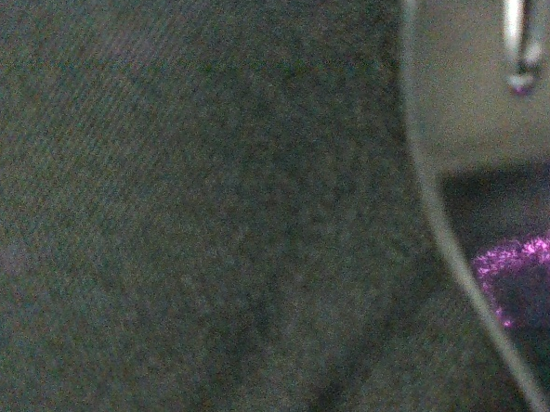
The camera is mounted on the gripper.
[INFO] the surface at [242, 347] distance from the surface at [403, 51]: 1 inch
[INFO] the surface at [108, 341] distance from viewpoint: 2 inches
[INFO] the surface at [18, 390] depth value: 2 inches
